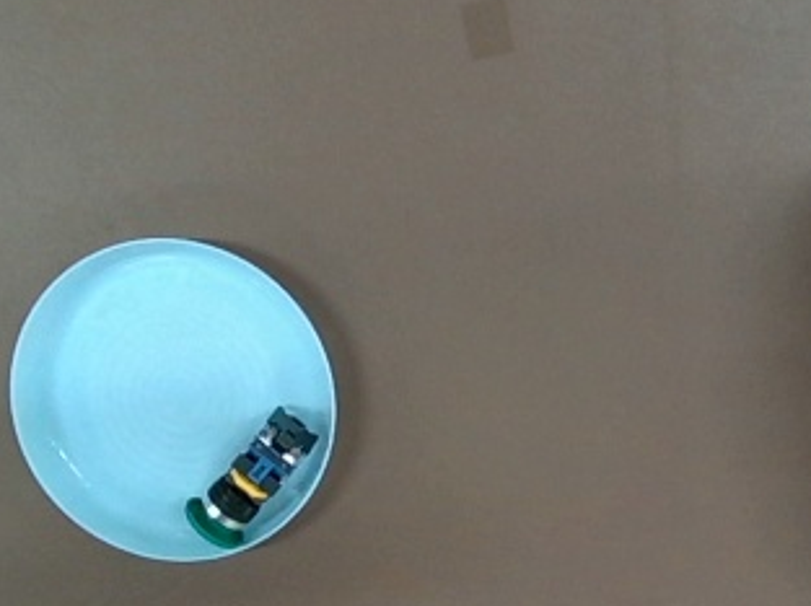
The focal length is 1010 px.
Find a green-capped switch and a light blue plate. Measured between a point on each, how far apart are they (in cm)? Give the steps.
Green-capped switch: at (252, 485), depth: about 54.6 cm
Light blue plate: at (115, 374), depth: about 57.8 cm
Gap across the image: about 10.6 cm
Depth gap = 57.8 - 54.6 = 3.2 cm
Straight-line distance = sqrt(gap across the image^2 + depth gap^2) = sqrt(10.6^2 + 3.2^2) = 11.1 cm
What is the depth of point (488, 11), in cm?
53.1
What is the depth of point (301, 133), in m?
0.548
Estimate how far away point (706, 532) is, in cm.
57.9
